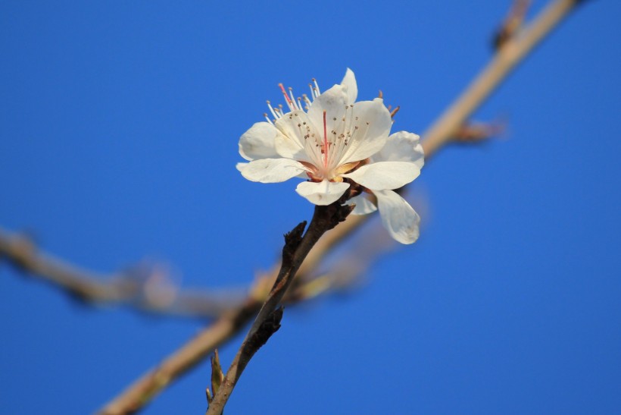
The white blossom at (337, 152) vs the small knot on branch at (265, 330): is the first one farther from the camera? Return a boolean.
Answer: true
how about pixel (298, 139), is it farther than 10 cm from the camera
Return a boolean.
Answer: true
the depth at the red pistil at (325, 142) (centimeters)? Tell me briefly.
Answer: The depth is 16.5 cm.
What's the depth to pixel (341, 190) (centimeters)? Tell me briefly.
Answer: I'd estimate 15.0 cm.
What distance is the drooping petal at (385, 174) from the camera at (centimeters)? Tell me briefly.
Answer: Roughly 15.5 cm from the viewpoint.
